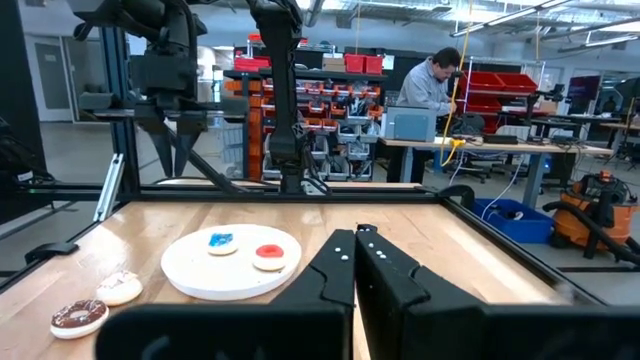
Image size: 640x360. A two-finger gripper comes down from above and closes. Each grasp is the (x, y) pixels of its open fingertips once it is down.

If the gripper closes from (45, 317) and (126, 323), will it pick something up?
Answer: Yes

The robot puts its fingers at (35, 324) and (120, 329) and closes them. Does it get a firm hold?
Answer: Yes

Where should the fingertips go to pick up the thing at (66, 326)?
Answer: [[31, 330], [128, 315]]

